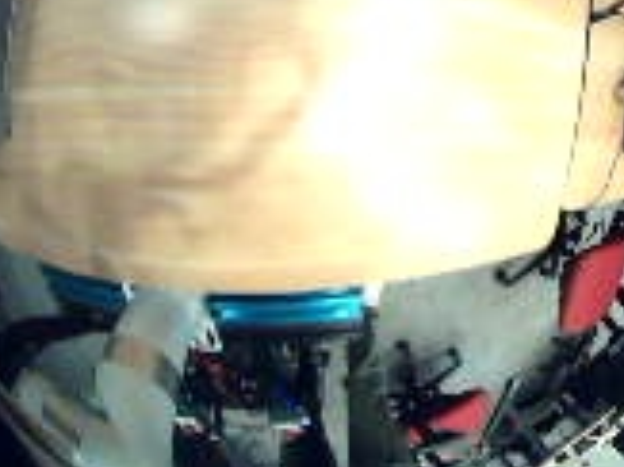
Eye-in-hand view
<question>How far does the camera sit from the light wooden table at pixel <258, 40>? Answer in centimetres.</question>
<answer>That's 22.6 cm.</answer>
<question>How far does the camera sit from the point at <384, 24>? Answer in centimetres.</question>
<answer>That's 21.2 cm.</answer>
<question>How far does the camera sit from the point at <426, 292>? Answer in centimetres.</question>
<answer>That's 139.2 cm.</answer>
